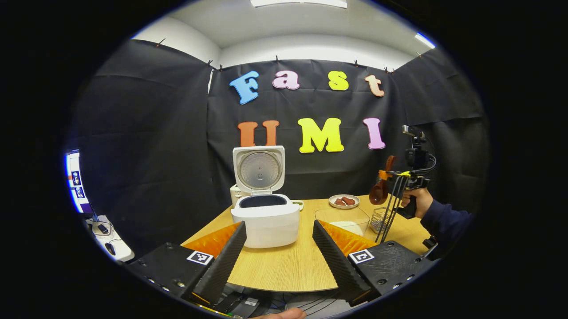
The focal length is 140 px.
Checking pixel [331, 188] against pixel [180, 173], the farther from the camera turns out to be pixel [331, 188].
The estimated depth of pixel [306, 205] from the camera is 809 mm.
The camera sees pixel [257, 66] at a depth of 969 mm.
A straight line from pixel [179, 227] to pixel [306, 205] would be 887 mm long.
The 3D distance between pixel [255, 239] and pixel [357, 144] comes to 945 mm.
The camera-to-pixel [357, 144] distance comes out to 936 mm.
